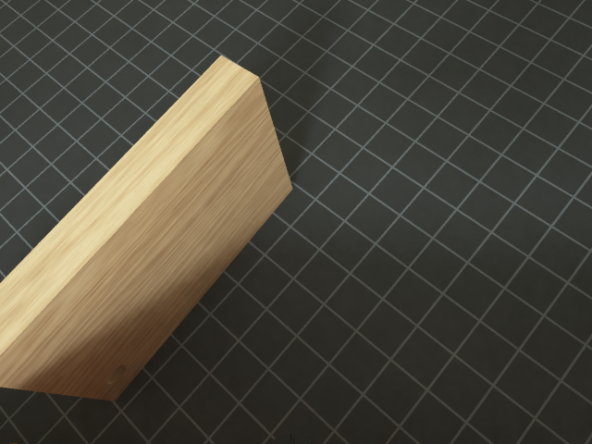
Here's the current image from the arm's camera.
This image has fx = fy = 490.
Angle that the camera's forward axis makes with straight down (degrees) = 24
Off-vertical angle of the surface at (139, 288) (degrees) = 0
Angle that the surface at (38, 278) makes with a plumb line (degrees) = 90
